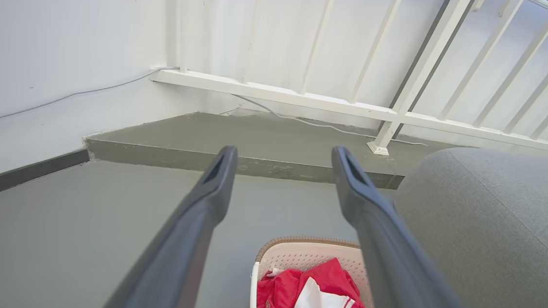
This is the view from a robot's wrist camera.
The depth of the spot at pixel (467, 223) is 47.5 cm.
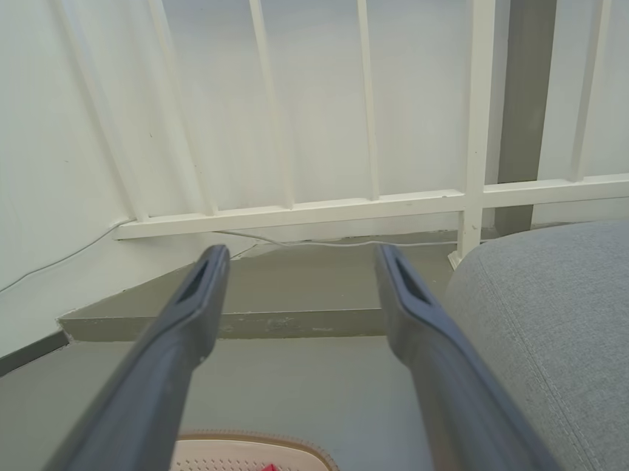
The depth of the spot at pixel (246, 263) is 102.3 cm.
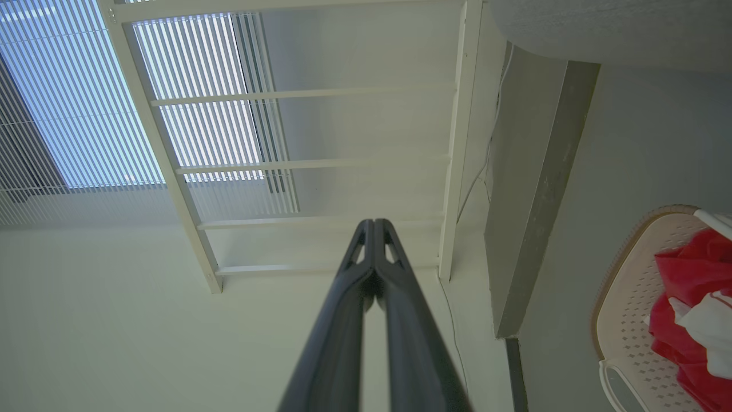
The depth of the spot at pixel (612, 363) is 41.4 cm.
